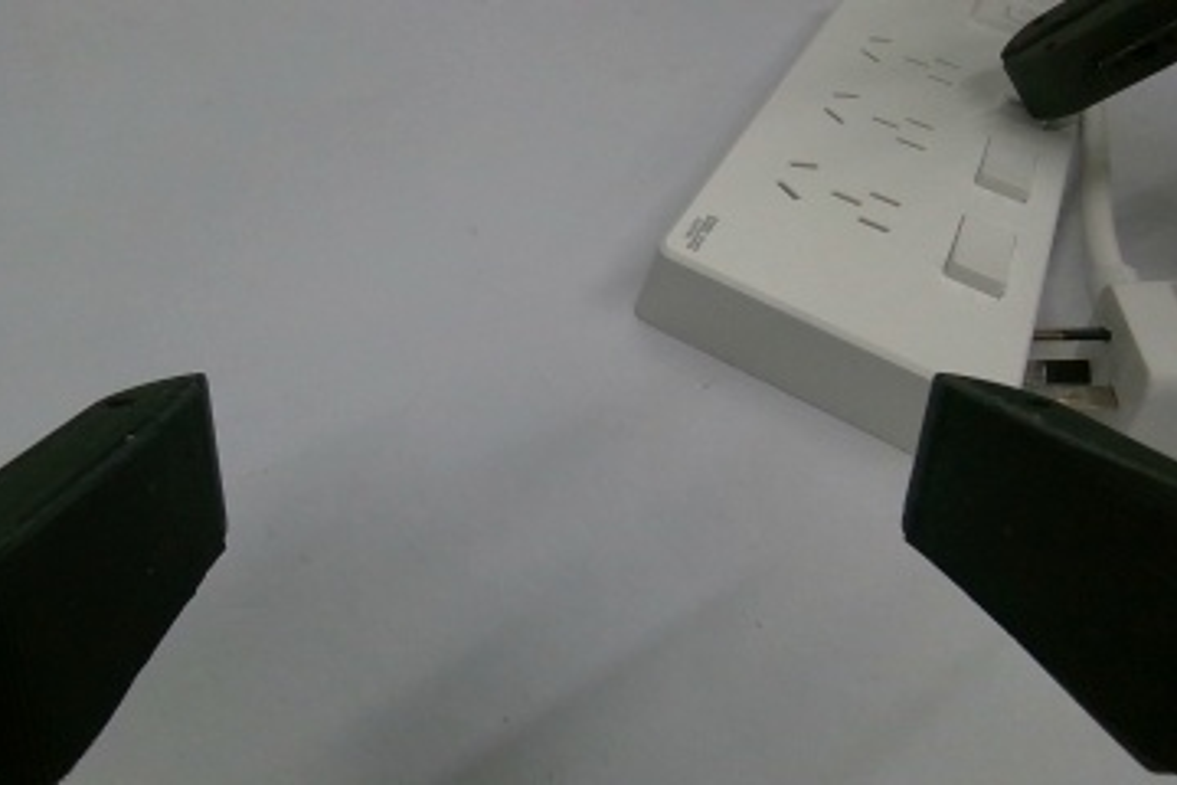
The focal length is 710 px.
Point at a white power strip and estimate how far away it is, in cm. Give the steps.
Pixel: (845, 276)
Opposite edges: (759, 118), (1045, 262)
Size in the image = √((1045 - 759)² + (262 - 118)²) = 320 px
Actual size ≈ 8.4 cm
Depth = focal length · actual size / size in the image = 710 · 8.4 / 320 = 18.6 cm
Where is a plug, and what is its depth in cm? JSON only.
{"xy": [1155, 312], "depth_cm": 15.9}
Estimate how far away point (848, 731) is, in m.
0.13
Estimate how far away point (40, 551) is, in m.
0.06
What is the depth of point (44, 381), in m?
0.17
